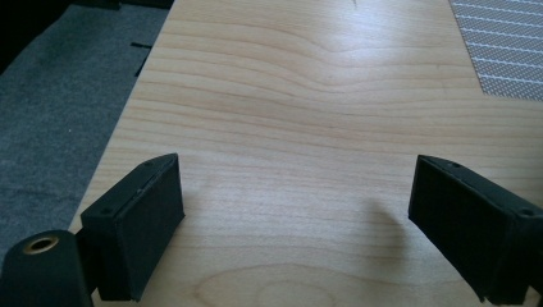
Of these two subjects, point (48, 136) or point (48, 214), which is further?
point (48, 136)

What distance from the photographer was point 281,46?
147 mm

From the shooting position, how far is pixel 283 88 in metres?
0.13

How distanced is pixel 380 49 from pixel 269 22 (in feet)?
0.21

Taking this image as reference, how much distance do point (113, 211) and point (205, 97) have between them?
0.08m

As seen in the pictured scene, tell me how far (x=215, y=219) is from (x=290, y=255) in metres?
0.03

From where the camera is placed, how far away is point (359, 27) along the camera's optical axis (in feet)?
0.52

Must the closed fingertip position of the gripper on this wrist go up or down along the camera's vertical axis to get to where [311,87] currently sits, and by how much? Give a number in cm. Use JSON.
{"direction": "up", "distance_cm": 3.9}

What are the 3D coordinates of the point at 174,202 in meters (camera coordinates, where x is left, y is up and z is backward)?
(0.030, -0.015, -0.086)

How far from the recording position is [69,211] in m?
0.71

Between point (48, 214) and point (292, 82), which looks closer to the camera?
point (292, 82)

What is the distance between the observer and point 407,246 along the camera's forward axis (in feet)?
0.33

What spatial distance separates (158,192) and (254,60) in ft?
0.29

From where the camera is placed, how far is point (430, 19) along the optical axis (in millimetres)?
168

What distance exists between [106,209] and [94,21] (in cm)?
129.7

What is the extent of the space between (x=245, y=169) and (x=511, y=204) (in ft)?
0.27

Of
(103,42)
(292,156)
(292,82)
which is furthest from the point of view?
(103,42)

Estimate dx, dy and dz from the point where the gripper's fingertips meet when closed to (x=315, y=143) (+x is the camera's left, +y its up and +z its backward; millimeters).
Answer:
(-9, 12, -5)

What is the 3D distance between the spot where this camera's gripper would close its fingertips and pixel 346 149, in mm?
25

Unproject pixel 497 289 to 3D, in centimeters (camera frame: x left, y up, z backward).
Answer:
(-5.2, -3.1, -6.4)

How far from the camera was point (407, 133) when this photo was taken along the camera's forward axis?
0.12 metres

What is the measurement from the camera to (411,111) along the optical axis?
5.16 inches

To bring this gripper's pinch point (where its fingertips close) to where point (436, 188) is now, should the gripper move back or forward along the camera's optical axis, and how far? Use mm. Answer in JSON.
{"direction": "back", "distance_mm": 34}

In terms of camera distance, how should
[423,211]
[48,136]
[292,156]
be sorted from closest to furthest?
[423,211]
[292,156]
[48,136]

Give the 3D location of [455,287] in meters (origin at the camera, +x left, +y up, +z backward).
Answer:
(-0.063, -0.046, -0.094)

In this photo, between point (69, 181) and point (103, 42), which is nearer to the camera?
point (69, 181)

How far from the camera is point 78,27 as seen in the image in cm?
103.4
